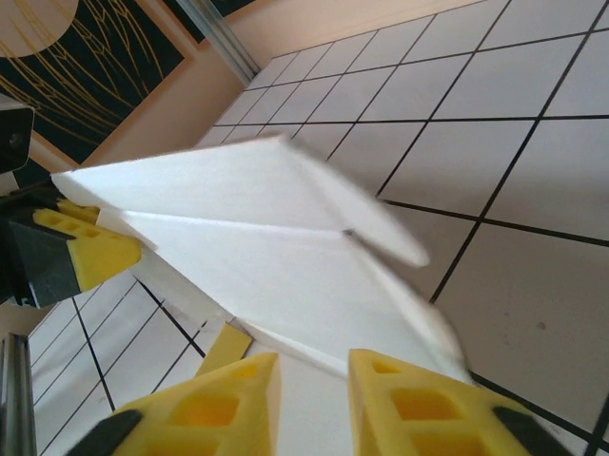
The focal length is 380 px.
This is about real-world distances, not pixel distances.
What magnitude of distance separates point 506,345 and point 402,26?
18.81 inches

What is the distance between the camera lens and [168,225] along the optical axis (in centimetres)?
18.9

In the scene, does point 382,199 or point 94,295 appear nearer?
point 382,199

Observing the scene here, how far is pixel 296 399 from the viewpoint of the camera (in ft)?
0.854

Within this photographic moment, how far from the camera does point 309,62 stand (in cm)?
65.0

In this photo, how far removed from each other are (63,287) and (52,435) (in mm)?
296

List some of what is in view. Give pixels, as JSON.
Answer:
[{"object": "white card", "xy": [285, 257]}]

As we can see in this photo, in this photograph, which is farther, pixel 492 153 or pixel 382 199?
pixel 382 199

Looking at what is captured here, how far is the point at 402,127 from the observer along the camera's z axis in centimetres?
38.0

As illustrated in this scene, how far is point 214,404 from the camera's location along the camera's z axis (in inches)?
2.81

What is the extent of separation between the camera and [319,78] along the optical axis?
0.585 meters

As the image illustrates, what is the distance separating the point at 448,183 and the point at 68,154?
69.3 centimetres

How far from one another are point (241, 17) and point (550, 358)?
2.572 feet

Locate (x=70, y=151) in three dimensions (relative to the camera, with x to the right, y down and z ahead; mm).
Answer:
(-439, -151, 700)

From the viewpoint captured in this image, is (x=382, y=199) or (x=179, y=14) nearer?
(x=382, y=199)

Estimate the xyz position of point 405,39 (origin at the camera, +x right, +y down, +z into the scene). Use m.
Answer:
(0.134, -0.254, 0.492)

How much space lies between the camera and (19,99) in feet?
2.113

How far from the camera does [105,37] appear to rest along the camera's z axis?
2.287 ft
